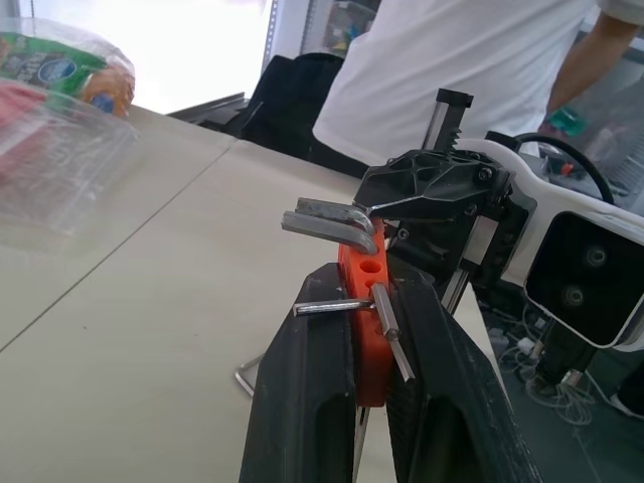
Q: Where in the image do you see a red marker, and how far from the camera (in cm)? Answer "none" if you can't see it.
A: none
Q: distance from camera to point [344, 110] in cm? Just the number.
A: 69.4
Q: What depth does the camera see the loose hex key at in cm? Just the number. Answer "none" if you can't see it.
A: 28.7
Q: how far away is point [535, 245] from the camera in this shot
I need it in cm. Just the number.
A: 15.2
